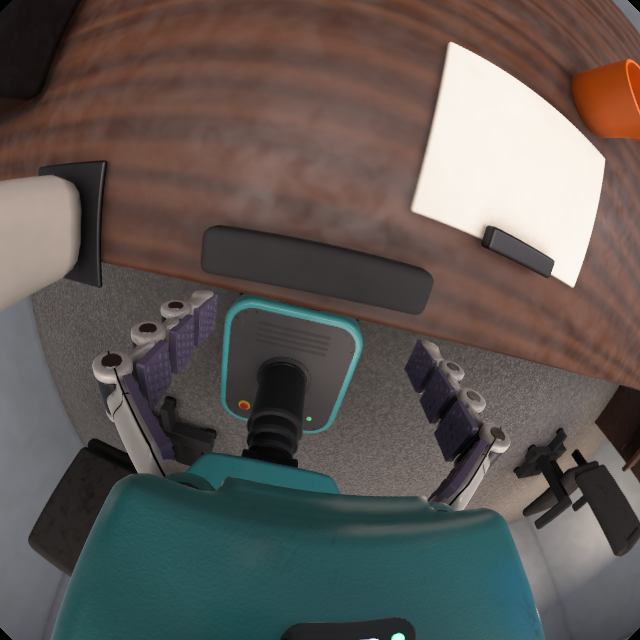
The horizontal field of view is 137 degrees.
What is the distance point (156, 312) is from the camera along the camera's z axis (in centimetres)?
109.0

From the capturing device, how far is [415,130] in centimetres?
19.9

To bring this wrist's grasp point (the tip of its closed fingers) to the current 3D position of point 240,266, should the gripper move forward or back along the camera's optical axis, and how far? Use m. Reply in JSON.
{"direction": "forward", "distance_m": 0.075}

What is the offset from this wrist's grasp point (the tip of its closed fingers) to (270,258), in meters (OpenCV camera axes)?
(-0.041, -0.060, 0.072)

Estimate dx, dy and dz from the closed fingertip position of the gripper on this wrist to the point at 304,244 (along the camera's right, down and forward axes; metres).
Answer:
(-0.012, -0.072, 0.071)

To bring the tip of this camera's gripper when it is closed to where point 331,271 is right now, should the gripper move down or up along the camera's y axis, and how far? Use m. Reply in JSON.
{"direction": "up", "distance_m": 0.049}

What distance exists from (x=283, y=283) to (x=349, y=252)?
0.209 ft

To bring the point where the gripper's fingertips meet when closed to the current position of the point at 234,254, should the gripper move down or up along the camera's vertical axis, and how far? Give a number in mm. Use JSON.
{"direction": "up", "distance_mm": 65}

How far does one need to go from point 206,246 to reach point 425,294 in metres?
0.204

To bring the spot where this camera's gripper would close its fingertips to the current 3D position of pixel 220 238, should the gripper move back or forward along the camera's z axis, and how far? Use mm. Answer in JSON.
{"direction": "forward", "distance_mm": 64}

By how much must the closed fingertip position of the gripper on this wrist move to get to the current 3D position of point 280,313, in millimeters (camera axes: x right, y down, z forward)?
(-122, -28, 682)

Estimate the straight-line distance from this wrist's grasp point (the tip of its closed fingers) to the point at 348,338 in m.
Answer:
0.726

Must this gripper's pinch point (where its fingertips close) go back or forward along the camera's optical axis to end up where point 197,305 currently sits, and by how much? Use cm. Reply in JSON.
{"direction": "back", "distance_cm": 3.1}

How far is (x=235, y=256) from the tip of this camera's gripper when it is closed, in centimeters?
11.9

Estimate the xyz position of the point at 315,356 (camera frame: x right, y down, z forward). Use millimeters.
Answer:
(-15, 123, 897)

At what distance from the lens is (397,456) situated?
151.6 cm

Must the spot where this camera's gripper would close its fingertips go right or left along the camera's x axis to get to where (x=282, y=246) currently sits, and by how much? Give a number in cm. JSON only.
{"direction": "left", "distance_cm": 3.0}

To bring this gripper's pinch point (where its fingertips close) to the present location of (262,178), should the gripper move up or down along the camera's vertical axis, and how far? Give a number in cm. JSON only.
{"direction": "up", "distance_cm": 14.0}

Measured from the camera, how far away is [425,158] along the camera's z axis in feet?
0.674

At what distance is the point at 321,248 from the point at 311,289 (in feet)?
0.122
